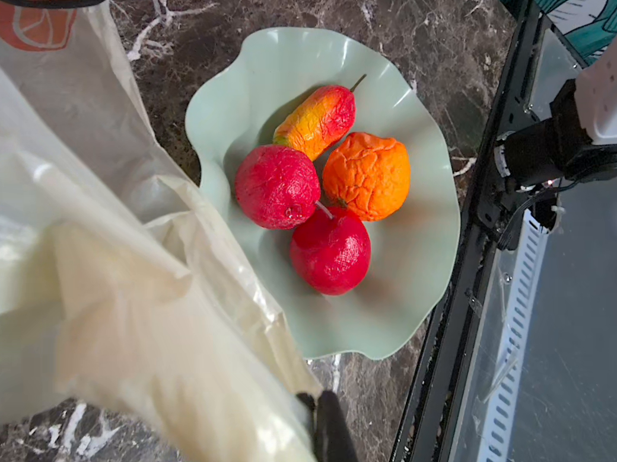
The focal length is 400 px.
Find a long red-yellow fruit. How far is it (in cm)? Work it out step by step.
Pixel: (316, 121)
Opposite edges: (300, 104), (336, 142)
Size in the image = √((336 − 300)² + (142 − 104)²) = 52 px
Actual size ≈ 3.9 cm
Distance = focal length × actual size / size in the image = 400 × 3.9 / 52 = 30.0 cm
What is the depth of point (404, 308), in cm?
29.5
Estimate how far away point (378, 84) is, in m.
0.338
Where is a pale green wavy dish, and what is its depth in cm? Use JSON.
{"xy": [412, 272], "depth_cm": 31.7}
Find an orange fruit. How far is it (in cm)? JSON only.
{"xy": [368, 175], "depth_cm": 29.6}
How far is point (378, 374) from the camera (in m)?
0.330
